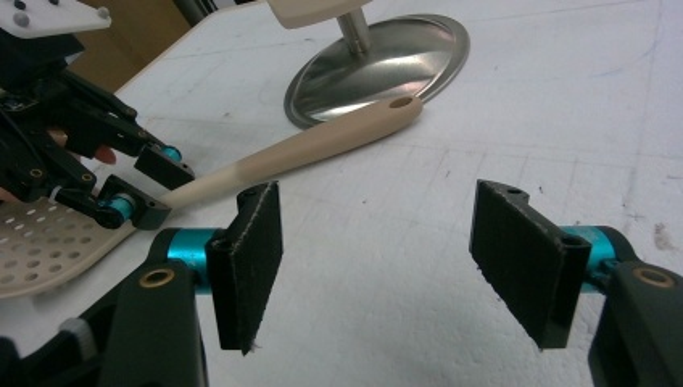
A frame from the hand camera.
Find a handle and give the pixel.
(322, 149)
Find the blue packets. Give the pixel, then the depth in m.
I don't see any blue packets in this image.
